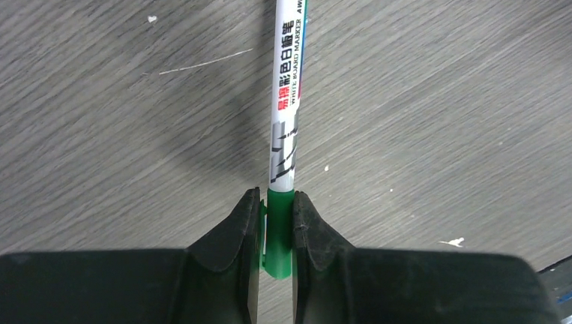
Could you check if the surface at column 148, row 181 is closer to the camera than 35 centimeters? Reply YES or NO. YES
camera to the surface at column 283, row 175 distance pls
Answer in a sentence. The camera sees the surface at column 283, row 175 at a depth of 12.7 centimeters.
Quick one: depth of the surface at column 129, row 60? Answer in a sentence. The picture puts the surface at column 129, row 60 at a depth of 11.8 centimeters.
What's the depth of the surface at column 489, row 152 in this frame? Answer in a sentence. Judging by eye, the surface at column 489, row 152 is 18.8 centimeters from the camera.
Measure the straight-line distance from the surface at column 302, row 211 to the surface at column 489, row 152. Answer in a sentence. As the crow flies, the surface at column 302, row 211 to the surface at column 489, row 152 is 13.5 centimeters.
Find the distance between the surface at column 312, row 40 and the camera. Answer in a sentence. The picture puts the surface at column 312, row 40 at a depth of 13.0 centimeters.
